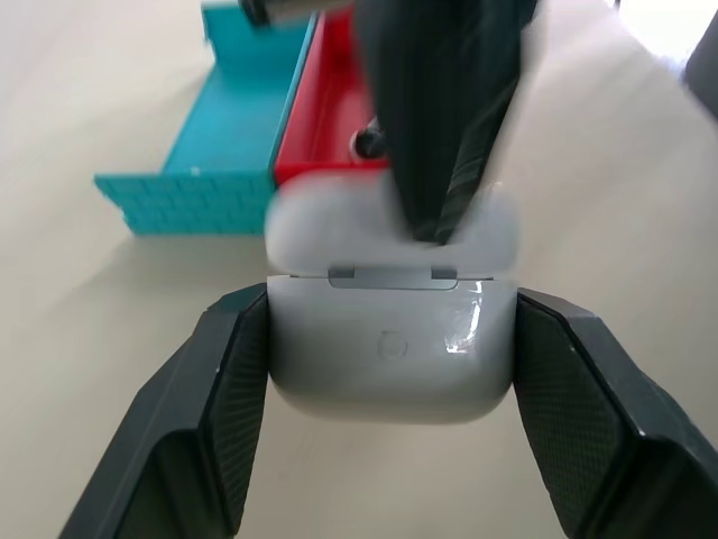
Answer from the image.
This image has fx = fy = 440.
Input: In the actual world, the white case at [390, 358] is how far from pixel [169, 383] (centimeters)?
Output: 4.0
Input: Looking at this photo, would you say pixel [196, 367] is nearer to the camera than pixel [384, 244]?
Output: Yes.
Input: Checking: how far is the white case at [390, 358] from my camera right now (centimeters)?
Output: 8.5
Input: Give me the depth of pixel [169, 383]. (in centimeters)
Output: 6.5
Input: Tell me how far into the scene pixel [439, 28] sits, measured from the camera. (in centimeters)
Output: 6.4
